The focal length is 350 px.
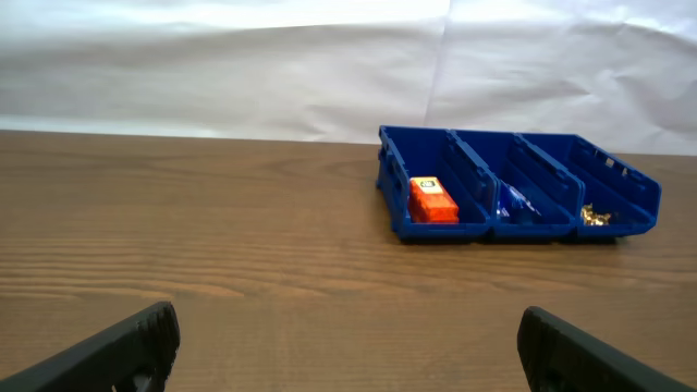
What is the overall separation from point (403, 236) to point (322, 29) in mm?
338

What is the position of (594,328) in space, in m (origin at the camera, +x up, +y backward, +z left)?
(-0.118, -0.314, -0.227)

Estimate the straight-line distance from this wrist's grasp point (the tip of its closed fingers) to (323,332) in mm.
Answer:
209

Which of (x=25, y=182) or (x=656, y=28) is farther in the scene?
(x=656, y=28)

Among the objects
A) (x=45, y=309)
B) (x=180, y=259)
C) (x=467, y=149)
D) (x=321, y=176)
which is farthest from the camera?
(x=321, y=176)

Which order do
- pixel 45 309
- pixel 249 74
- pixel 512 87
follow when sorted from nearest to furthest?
pixel 45 309, pixel 249 74, pixel 512 87

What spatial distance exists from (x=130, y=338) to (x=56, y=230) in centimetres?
38.8

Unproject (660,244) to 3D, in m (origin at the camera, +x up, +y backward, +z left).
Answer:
(-0.059, -0.433, -0.396)

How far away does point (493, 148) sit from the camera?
50.7cm

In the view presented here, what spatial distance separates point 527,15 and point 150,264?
61.3 centimetres

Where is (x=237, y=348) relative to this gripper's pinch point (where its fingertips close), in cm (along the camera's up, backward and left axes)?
(-8.2, -17.6, 8.0)

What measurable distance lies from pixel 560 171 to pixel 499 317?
0.197 meters

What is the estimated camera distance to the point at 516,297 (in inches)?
13.32

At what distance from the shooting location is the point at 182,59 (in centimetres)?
53.8

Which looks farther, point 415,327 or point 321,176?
point 321,176

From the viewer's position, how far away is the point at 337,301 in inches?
12.61

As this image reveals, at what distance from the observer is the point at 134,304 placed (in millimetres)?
301

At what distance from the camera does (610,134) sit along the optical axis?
657 millimetres

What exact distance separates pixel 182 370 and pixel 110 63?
49.3cm

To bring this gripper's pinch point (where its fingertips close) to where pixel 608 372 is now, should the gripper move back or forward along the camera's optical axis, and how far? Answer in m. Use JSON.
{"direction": "back", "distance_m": 0.034}

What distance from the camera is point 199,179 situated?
1.590 feet

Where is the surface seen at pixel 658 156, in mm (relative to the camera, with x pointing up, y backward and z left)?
(80, -688, -625)

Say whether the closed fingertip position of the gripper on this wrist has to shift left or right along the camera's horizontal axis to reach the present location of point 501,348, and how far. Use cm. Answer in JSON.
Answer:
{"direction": "right", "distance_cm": 13.2}

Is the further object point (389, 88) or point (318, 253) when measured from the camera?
point (389, 88)

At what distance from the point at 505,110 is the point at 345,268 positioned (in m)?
0.443

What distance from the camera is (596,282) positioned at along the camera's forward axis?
1.198ft

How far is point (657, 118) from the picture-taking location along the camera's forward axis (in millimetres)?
647
